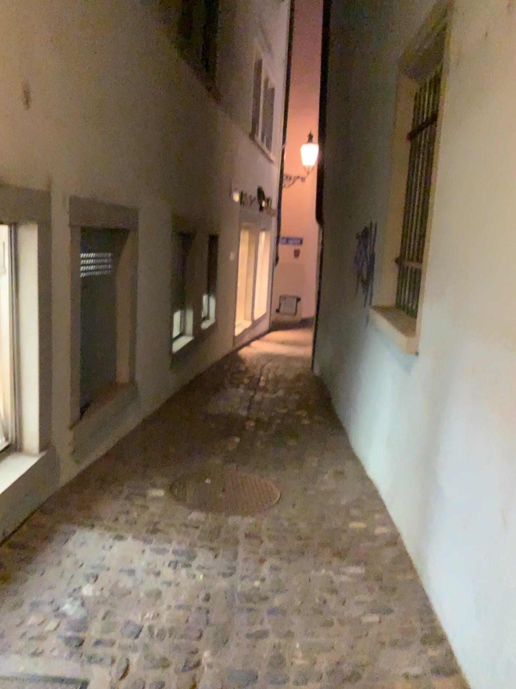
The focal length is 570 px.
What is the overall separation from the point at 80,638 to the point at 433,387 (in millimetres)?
1681

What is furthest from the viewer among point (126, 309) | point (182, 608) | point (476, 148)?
point (126, 309)

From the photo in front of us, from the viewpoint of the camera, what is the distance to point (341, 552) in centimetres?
283

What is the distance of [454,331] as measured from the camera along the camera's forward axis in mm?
2238

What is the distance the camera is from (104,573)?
250cm

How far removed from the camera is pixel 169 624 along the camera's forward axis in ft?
7.15

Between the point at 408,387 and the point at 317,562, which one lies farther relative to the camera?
the point at 408,387

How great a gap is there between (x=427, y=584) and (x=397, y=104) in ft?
9.45

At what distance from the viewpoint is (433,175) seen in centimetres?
269

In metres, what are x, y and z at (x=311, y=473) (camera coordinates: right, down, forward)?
(0.38, 0.94, 3.97)

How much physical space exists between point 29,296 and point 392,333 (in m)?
1.98

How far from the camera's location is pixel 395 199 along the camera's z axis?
149 inches

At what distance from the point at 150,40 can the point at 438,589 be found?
4.19 m

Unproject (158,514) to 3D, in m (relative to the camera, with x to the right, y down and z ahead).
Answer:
(-0.54, 0.97, 3.16)

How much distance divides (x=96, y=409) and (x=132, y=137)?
6.31 ft

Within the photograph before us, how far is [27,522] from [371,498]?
1959 millimetres

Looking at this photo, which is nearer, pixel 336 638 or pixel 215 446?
pixel 336 638

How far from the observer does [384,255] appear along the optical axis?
3.96 meters

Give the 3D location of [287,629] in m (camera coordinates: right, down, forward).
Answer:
(0.12, 1.11, 2.19)

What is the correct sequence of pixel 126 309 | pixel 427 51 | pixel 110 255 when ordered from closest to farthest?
1. pixel 427 51
2. pixel 110 255
3. pixel 126 309

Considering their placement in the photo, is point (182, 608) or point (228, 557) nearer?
point (182, 608)

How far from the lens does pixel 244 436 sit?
4.84m

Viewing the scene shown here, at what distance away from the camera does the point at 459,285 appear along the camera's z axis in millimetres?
2209
